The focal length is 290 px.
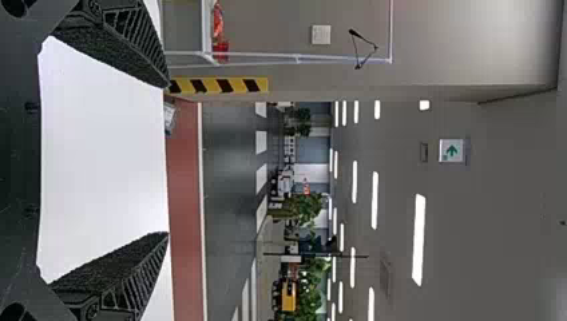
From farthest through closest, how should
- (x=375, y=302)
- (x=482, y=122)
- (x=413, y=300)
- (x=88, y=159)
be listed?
1. (x=375, y=302)
2. (x=413, y=300)
3. (x=482, y=122)
4. (x=88, y=159)

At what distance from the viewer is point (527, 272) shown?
2099mm

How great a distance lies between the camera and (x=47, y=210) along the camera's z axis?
261 millimetres

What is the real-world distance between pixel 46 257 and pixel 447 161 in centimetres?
316.9

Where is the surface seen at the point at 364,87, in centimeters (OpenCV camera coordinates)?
(55.3, -49.1, 198.1)

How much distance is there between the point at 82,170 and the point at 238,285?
494.1cm

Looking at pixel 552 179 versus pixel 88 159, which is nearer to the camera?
pixel 88 159

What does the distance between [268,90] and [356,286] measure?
7.30m

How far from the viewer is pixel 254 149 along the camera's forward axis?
251.36 inches

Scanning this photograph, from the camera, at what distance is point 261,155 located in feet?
24.29

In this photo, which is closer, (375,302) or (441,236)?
(441,236)

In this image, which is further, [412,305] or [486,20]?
[412,305]

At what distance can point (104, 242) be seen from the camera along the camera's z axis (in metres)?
0.34

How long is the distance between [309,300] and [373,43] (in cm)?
937.1

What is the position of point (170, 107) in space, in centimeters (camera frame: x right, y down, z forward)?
(-76.7, -35.0, 196.0)

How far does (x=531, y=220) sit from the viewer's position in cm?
206.7

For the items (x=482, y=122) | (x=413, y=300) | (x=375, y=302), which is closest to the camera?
(x=482, y=122)

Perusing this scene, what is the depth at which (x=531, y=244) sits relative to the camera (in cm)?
206.5

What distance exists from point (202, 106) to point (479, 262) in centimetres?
313.1

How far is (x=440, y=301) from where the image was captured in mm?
3353

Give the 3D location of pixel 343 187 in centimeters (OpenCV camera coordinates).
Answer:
(198.7, 95.9, 971.3)

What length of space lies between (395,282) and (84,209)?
18.130 ft

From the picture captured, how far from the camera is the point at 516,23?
6.067 feet
